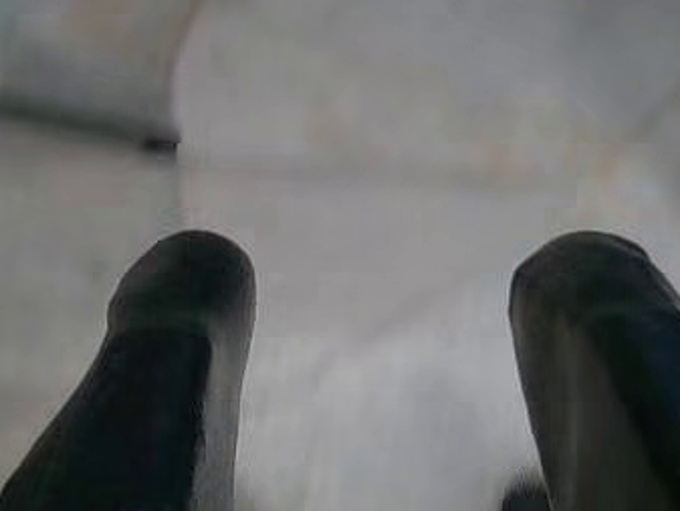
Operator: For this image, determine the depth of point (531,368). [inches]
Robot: Depth: 4.0 in.
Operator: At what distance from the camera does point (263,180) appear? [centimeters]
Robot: About 67.8 cm.
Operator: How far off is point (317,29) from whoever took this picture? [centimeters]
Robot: 70.9 cm, roughly.
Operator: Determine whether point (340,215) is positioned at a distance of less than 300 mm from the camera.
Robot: No.
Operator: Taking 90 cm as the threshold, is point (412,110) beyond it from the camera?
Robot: No.
